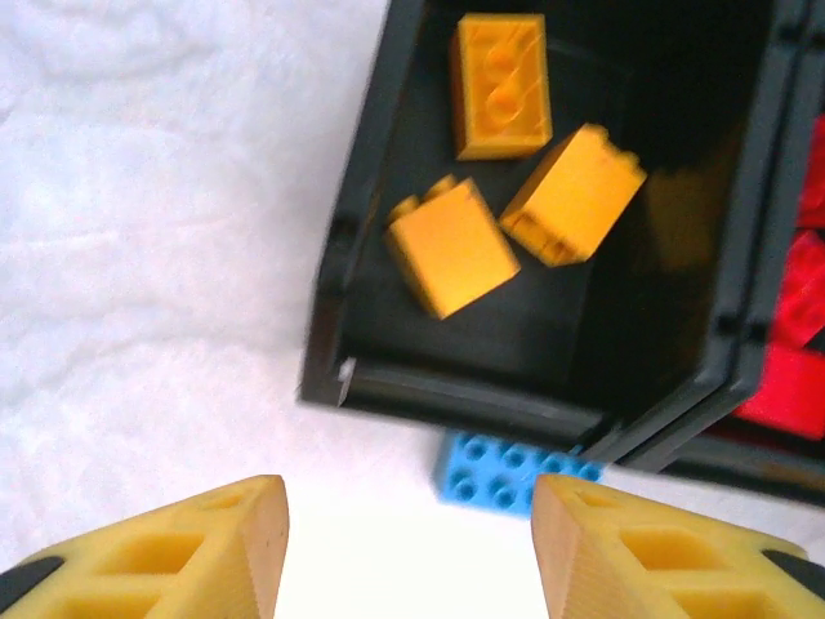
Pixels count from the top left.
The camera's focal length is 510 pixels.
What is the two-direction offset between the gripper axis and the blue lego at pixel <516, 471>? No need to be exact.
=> Aligning the claw with the blue lego at pixel <516, 471> in the end effector's frame takes 4 centimeters to the right and 7 centimeters down.
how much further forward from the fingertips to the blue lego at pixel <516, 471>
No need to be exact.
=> Counting only the direction the gripper points, the blue lego at pixel <516, 471> is ahead of the jaw tips by 8 centimeters.
